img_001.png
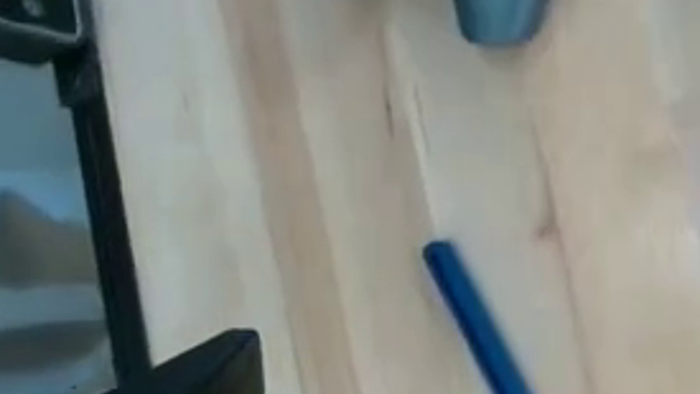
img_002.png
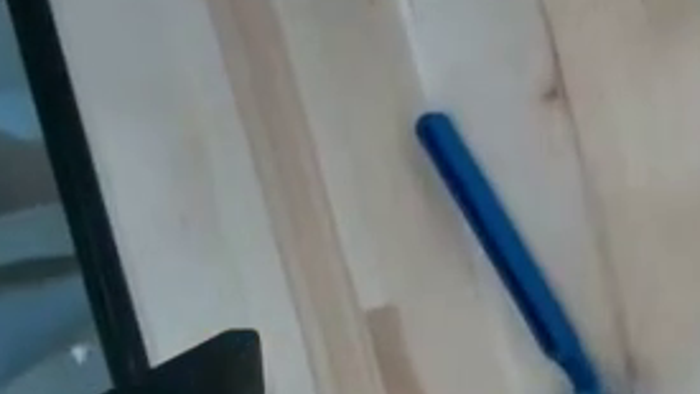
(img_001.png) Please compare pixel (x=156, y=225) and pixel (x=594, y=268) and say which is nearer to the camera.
pixel (x=594, y=268)
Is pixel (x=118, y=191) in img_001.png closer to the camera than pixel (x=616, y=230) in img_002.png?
No.
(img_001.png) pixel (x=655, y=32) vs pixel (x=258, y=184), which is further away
pixel (x=258, y=184)
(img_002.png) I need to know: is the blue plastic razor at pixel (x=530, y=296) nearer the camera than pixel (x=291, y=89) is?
Yes.
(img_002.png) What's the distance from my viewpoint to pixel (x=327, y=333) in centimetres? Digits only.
29.3
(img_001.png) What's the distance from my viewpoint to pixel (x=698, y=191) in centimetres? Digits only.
25.6
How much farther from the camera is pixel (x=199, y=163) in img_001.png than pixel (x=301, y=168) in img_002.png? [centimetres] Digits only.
6.6
